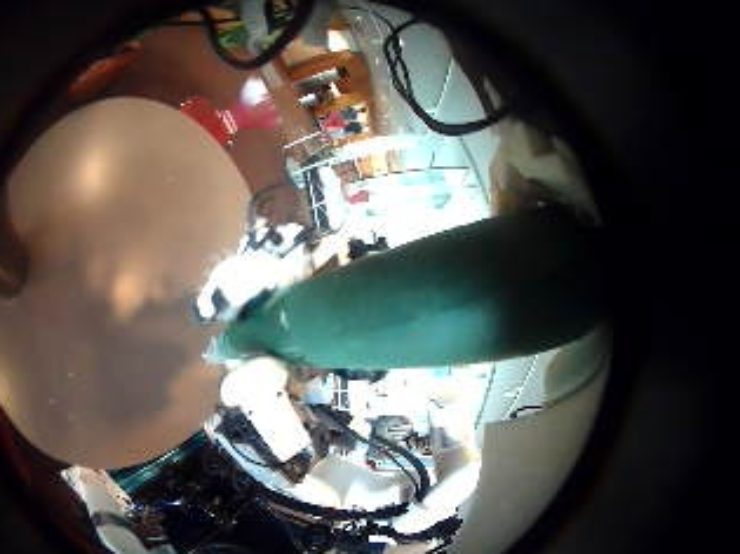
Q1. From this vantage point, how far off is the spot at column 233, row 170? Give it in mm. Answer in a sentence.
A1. The spot at column 233, row 170 sits 424 mm from the camera.

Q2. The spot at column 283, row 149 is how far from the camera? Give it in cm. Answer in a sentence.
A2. The estimated depth of the spot at column 283, row 149 from the camera is 235.7 cm.

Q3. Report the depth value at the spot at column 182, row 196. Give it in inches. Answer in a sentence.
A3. Looking through the camera, the spot at column 182, row 196 is about 9.4 in away.

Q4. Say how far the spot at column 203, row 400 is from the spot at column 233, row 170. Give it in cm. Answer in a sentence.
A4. The real-world distance between the spot at column 203, row 400 and the spot at column 233, row 170 is approximately 69.8 cm.

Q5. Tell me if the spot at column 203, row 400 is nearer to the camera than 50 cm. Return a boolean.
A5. true

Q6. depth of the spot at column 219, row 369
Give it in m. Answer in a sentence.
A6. In camera coordinates, the spot at column 219, row 369 has a depth of 0.275 m.

